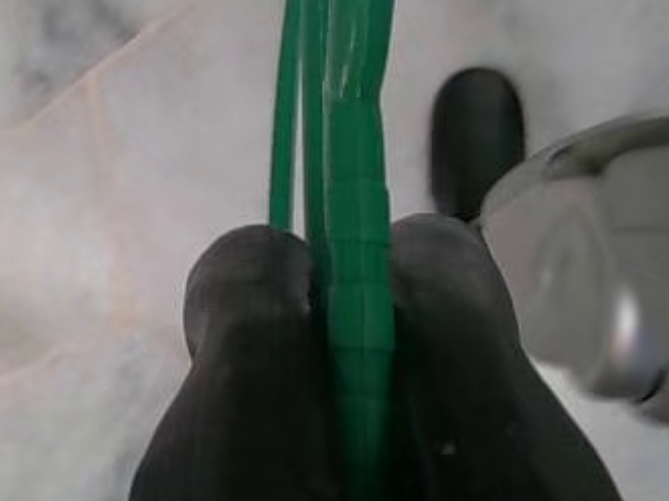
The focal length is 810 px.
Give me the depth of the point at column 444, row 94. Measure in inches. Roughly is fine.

It's 23 in away.

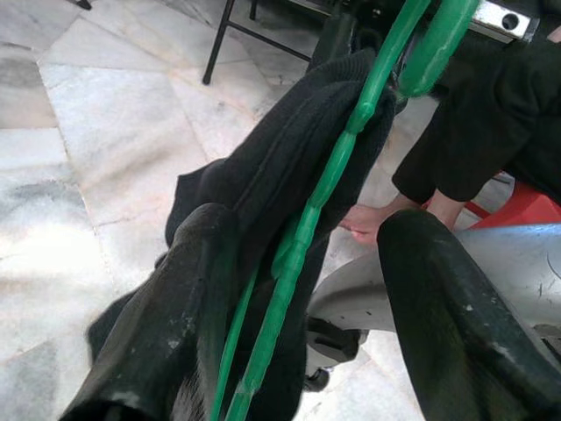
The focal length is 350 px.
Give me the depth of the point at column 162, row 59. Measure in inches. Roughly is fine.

It's 40 in away.

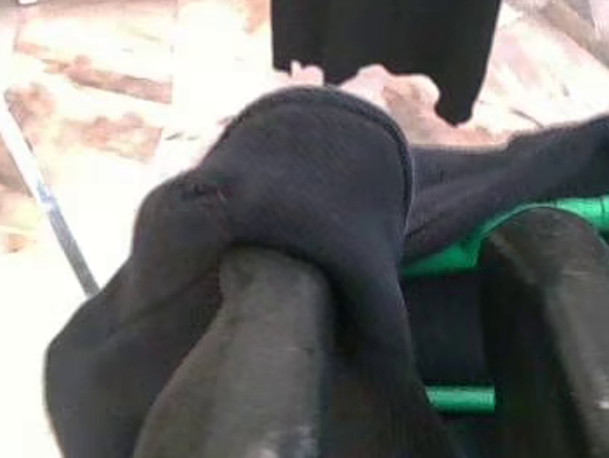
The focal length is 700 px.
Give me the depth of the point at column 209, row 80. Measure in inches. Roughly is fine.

It's 48 in away.

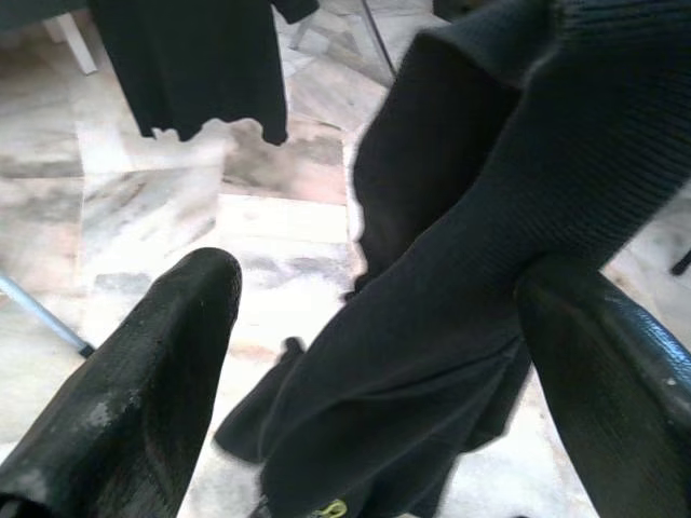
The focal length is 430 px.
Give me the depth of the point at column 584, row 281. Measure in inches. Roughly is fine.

It's 3 in away.

